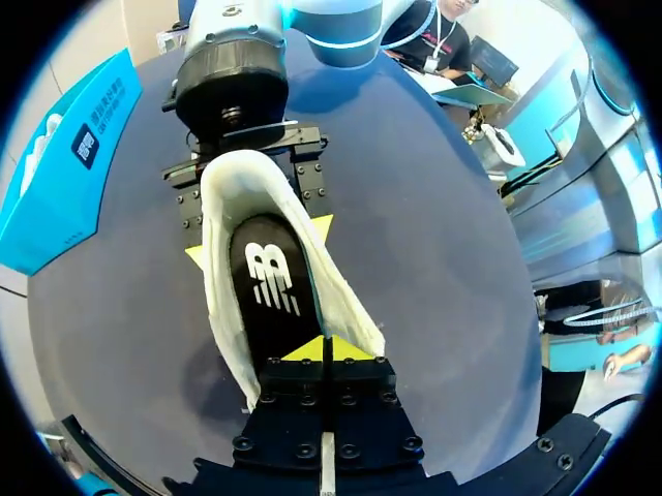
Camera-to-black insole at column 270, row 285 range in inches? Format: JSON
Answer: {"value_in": 5}
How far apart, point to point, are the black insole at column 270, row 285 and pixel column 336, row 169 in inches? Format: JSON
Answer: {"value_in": 7}
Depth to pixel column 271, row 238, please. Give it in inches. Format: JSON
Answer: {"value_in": 6}
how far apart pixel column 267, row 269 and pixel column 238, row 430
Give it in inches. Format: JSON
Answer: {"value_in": 7}
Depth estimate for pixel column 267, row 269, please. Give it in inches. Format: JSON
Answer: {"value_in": 5}
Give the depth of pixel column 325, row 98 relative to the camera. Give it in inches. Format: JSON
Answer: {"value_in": 11}
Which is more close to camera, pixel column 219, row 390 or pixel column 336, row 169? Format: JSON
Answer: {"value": "pixel column 219, row 390"}
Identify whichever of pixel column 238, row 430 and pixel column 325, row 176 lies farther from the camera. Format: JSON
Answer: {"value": "pixel column 325, row 176"}
